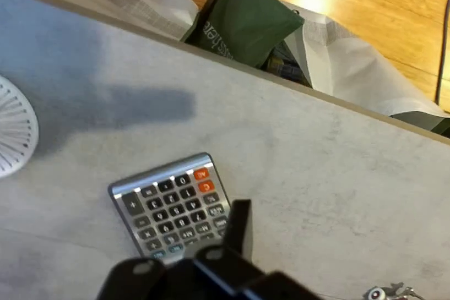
Would the grey calculator at (170,201) make it through a 2 inches-wide passage?
nope
Depth reading at the grey calculator at (170,201)?
15.5 inches
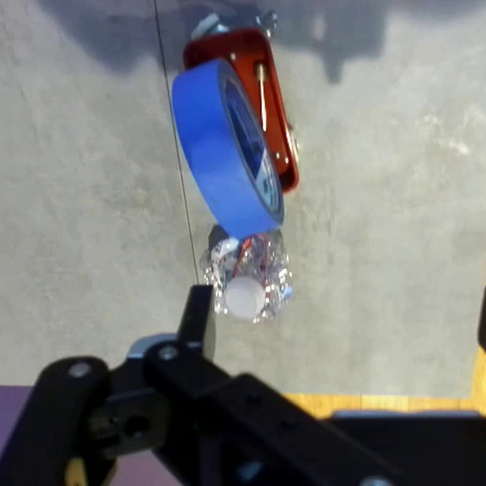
Would the white cap at (244,291) make it through a 0.6 inches-wide passage?
nope
Depth reading at the white cap at (244,291)?
13.4 inches
